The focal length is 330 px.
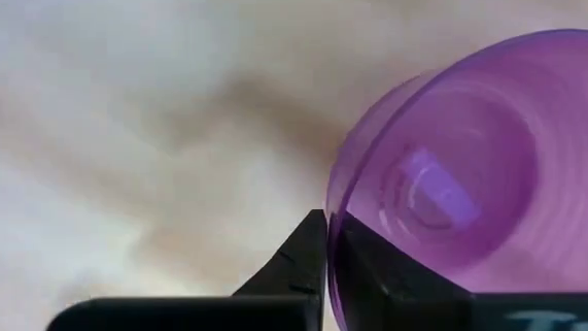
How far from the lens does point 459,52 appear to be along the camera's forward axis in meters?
0.130

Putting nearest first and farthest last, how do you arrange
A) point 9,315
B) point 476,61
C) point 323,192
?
point 476,61 < point 323,192 < point 9,315

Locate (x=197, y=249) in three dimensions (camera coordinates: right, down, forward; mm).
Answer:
(-45, 39, 158)

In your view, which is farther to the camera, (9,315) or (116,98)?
(9,315)

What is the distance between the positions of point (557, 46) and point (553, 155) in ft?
0.146

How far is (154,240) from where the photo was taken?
157mm

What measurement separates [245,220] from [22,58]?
0.111 m

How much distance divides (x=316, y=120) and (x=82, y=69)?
0.097 metres

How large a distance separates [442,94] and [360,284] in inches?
3.54

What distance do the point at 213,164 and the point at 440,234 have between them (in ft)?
0.346

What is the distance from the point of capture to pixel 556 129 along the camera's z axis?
0.132 meters

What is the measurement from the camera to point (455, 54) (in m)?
0.130

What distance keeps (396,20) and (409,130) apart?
0.043m

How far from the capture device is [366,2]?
126 millimetres

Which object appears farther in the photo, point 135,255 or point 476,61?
point 135,255

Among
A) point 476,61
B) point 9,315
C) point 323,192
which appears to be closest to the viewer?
point 476,61

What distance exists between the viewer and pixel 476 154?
5.47 inches

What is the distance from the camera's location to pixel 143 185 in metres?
0.150

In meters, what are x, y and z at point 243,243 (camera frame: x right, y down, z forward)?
(-0.023, 0.036, 0.156)

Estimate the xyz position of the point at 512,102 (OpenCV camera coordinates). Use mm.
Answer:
(87, -25, 131)

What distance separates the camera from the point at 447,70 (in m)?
0.128

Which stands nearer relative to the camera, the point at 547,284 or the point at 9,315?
the point at 547,284

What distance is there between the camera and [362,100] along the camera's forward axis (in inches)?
5.37
